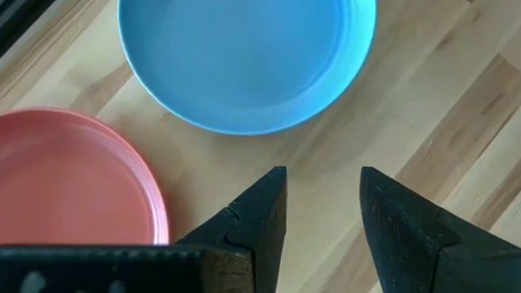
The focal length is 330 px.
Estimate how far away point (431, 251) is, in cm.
6.2
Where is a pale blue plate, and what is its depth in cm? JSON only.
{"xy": [245, 31], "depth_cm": 27.6}
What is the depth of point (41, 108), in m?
0.246
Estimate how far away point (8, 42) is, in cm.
27.6
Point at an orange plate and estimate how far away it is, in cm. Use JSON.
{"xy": [64, 183], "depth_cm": 26.6}
